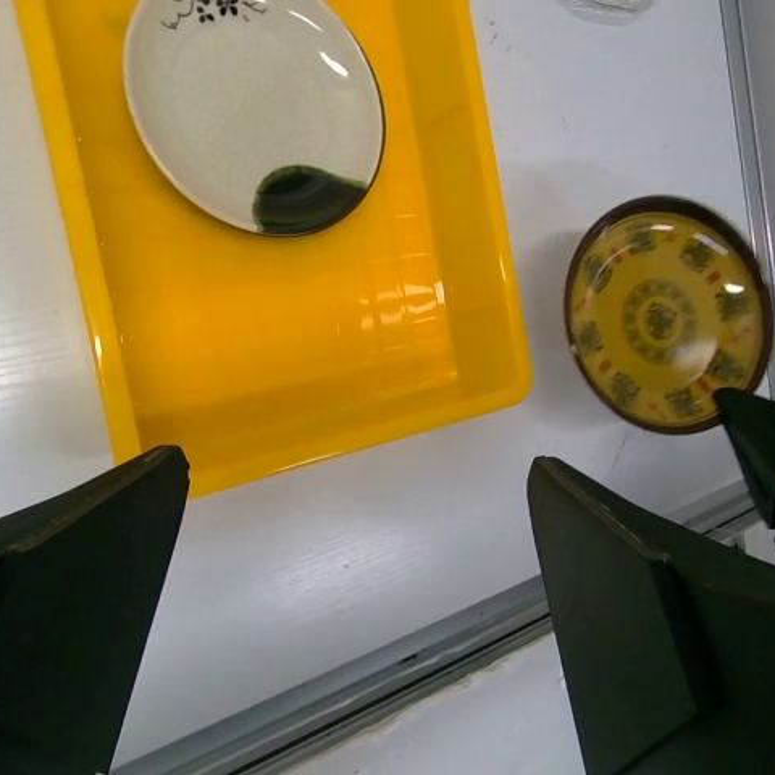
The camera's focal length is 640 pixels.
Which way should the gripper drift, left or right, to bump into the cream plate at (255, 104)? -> left
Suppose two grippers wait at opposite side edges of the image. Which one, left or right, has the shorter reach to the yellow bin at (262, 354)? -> left
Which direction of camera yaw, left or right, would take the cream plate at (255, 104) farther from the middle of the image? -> right
